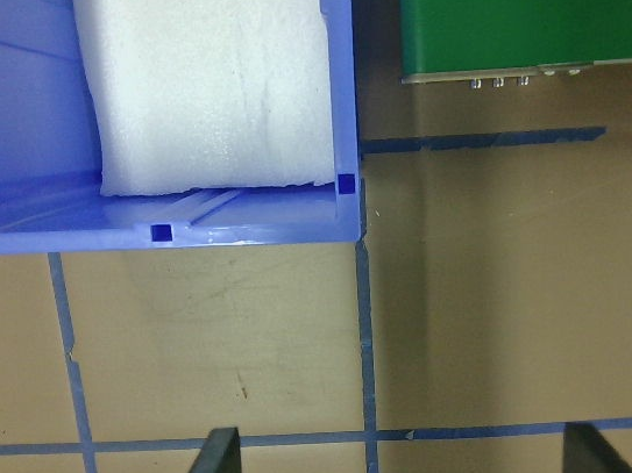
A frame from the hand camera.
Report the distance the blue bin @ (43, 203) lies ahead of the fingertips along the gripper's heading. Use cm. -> 16.7
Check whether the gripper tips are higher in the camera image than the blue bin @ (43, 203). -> no
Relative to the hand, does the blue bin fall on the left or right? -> left
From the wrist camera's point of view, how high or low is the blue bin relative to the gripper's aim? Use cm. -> 6.4 up
